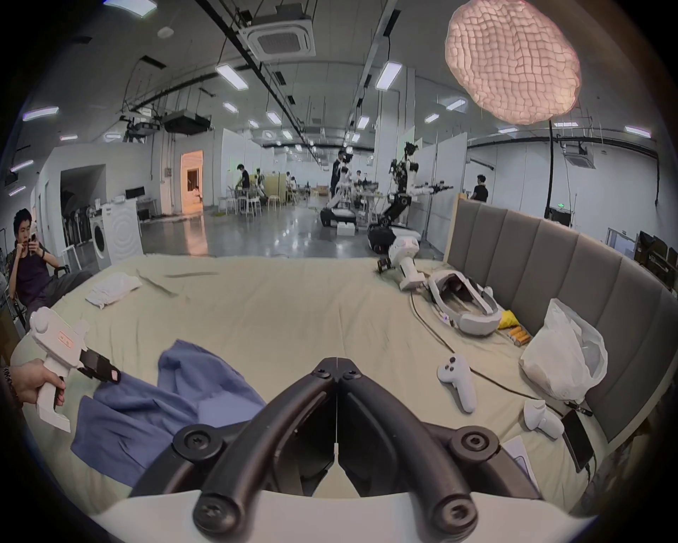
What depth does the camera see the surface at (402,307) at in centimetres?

About 58 cm.

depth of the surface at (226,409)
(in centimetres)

About 24 cm.

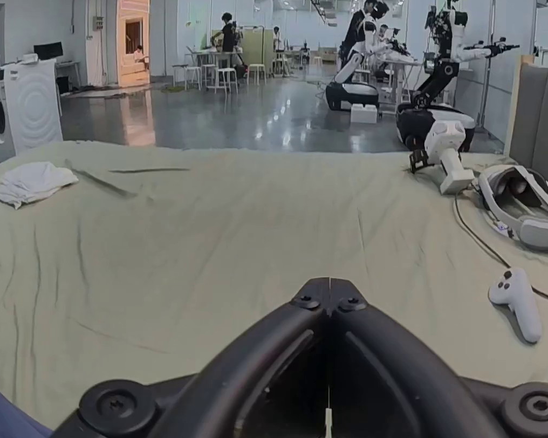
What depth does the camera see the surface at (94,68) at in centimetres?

About 598 cm.

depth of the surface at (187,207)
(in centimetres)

About 68 cm.

